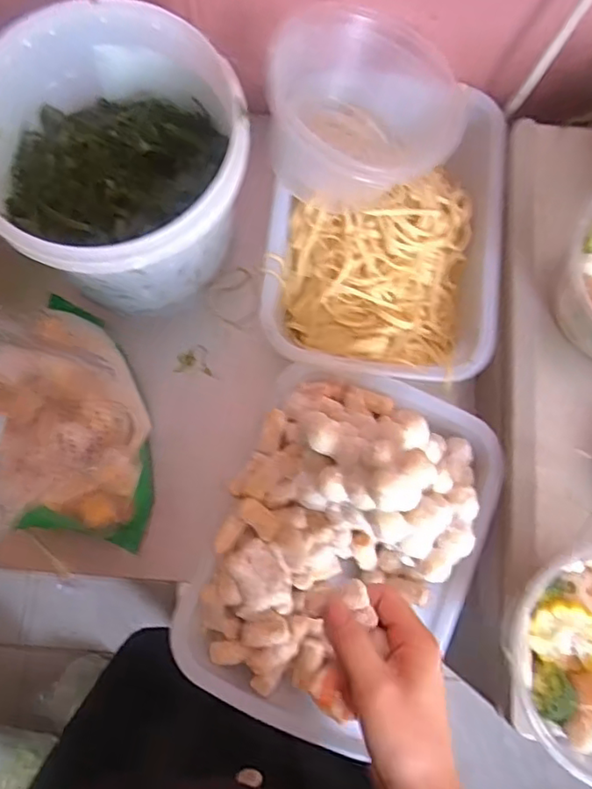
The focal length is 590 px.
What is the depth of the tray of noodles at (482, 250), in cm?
56.7
